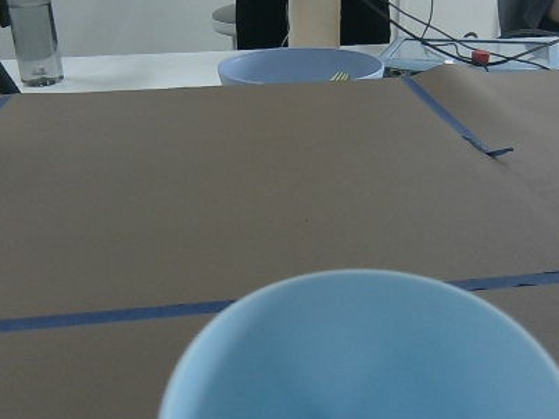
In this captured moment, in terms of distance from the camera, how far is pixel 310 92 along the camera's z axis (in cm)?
67.5

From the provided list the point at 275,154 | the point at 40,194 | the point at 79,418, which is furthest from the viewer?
the point at 275,154

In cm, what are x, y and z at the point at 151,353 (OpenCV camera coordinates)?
(-5.8, 6.5, 29.5)

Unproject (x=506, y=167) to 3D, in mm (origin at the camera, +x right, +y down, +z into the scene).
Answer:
(165, -31, 460)

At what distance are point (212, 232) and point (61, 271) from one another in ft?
0.292

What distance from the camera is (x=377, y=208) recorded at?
16.25 inches

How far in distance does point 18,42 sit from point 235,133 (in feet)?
2.077

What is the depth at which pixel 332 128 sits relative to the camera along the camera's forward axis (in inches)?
22.11

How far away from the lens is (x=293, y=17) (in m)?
1.195

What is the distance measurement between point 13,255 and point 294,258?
0.168 meters

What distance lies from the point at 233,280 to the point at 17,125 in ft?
1.243

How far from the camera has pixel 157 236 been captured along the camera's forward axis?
0.399 metres

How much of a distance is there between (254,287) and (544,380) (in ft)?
0.670

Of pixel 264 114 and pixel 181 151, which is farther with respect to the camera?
pixel 264 114

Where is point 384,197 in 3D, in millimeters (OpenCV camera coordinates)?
(70, -8, 427)

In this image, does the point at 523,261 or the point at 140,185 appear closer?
the point at 523,261

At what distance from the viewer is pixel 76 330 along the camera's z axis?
1.035ft

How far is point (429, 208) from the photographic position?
407 mm

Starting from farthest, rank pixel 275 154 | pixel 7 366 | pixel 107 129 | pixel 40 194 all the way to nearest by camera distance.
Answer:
1. pixel 107 129
2. pixel 275 154
3. pixel 40 194
4. pixel 7 366

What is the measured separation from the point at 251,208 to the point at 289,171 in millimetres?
65

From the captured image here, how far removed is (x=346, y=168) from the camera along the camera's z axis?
477 mm

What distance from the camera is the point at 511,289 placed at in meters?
0.318
